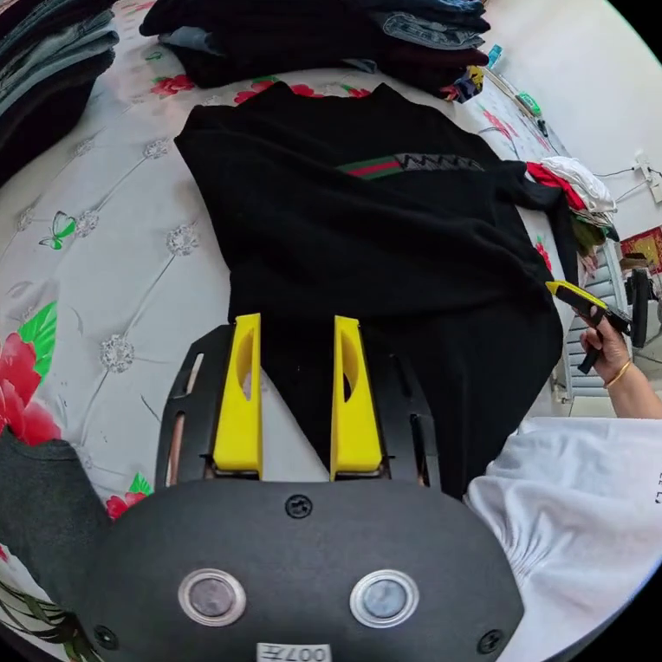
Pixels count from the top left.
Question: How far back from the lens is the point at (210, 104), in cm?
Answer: 21.6

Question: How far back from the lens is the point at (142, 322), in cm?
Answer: 17.2

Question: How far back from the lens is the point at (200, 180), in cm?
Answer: 18.3

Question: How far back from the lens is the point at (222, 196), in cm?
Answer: 18.4

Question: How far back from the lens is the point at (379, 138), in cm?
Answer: 28.5

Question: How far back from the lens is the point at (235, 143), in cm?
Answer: 19.2

